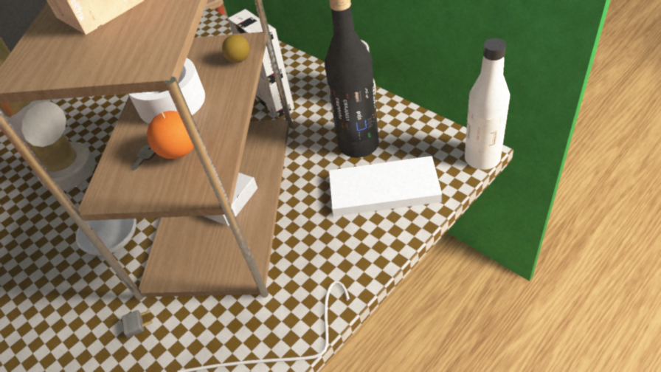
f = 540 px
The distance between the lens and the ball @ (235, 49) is 83.0 cm.
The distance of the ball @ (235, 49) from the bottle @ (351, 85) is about 18.7 cm.
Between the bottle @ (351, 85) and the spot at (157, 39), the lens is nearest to the spot at (157, 39).
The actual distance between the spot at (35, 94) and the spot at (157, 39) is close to 13.1 cm.
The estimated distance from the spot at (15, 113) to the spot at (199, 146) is 51.3 cm.
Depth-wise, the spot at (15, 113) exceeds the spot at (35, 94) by 36.7 cm.
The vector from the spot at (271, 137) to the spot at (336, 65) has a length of 24.2 cm.
